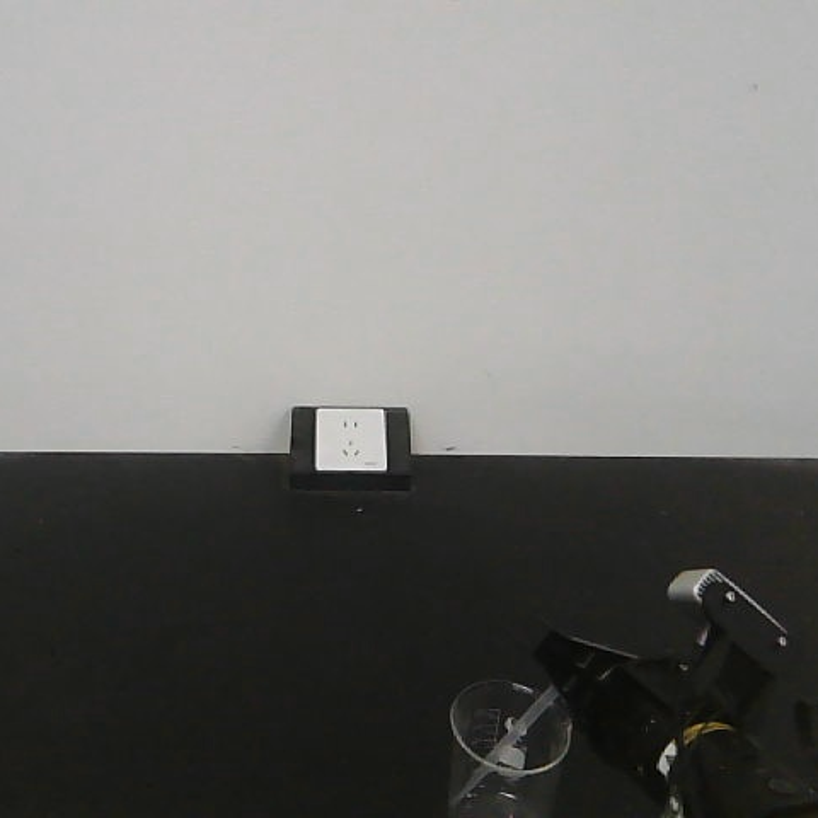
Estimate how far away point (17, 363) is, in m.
1.035
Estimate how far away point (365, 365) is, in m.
1.034
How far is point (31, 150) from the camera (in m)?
0.929
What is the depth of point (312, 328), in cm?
101.4
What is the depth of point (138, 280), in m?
0.984
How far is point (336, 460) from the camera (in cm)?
99.6
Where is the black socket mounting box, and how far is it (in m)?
(399, 476), 0.992 m
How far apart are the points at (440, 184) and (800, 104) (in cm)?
38.6
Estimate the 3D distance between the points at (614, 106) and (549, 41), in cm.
10.0
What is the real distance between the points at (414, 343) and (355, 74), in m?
0.312
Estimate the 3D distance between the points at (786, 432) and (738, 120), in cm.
39.9
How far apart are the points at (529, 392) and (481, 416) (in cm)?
6.5
